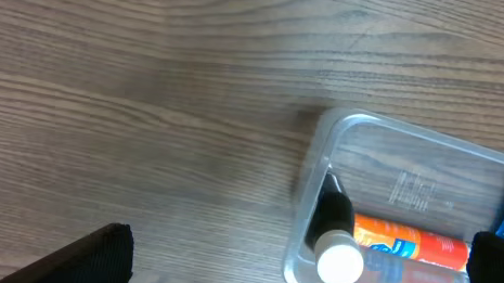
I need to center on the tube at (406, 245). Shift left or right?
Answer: right
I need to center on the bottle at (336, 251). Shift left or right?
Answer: right
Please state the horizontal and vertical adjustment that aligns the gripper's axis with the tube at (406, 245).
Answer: You'd move 0.097 m right and 0.168 m down.
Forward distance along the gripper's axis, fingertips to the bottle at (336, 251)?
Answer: About 0.090 m, forward only.
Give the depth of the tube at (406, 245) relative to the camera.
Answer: 0.316 m or so.
